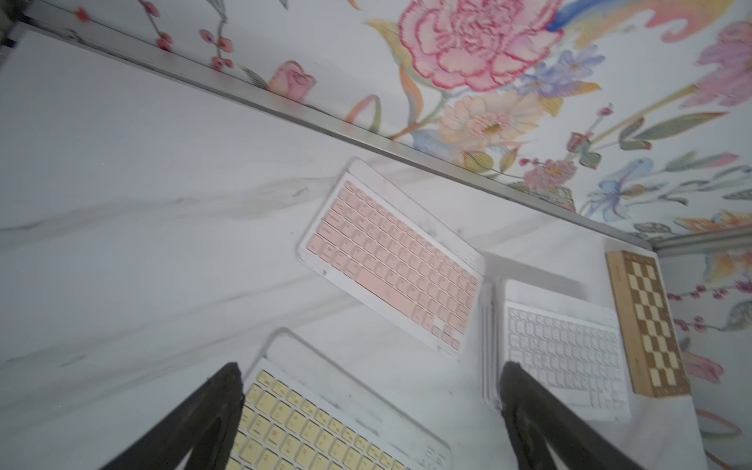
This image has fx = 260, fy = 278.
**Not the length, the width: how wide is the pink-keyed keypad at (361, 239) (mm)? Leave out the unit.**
98

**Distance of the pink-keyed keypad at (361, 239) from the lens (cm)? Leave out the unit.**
32.2

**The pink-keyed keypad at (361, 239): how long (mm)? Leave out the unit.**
230

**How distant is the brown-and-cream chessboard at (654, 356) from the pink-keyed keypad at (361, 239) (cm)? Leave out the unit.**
57.5

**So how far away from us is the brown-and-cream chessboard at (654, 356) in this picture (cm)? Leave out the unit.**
47.0

